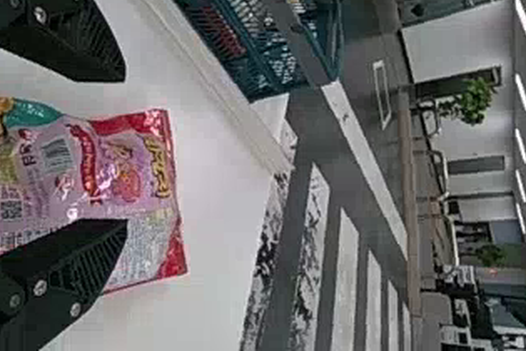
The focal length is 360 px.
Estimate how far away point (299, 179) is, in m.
2.658
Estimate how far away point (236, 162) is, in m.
0.575
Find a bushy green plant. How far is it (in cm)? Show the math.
Pixel: (468, 104)
Edge pixels: (455, 118), (488, 85)
Size in pixels = sqrt((488 - 455)^2 + (118 - 85)^2) = 47 px
True size: about 103.7 cm
Distance = focal length * true size / size in pixels = 360 * 103.7 / 47 = 794.3 cm
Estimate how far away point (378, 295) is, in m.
4.107
